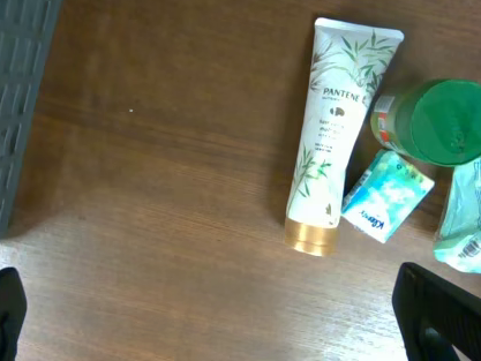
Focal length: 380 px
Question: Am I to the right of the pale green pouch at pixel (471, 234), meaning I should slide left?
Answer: no

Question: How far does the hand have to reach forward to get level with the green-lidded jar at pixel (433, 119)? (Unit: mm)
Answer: 191 mm

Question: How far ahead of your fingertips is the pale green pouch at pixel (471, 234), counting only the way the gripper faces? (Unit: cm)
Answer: 19.9 cm

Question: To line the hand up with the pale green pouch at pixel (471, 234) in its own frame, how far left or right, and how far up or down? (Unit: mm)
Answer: right 234 mm, down 141 mm

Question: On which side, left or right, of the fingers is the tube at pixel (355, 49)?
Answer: right

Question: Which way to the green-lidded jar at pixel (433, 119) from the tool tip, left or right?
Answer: right

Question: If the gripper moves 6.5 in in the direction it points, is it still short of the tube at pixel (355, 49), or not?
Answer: yes

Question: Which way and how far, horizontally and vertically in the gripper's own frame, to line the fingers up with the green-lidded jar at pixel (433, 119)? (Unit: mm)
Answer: right 165 mm, down 27 mm

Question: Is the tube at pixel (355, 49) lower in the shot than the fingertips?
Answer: no

